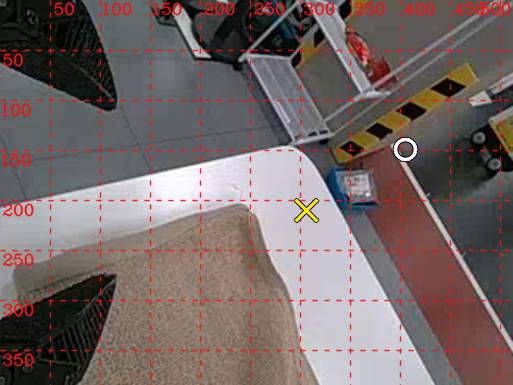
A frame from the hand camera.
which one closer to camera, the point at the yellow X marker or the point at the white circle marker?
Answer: point at the yellow X marker
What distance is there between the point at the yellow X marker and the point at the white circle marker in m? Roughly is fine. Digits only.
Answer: 2.8
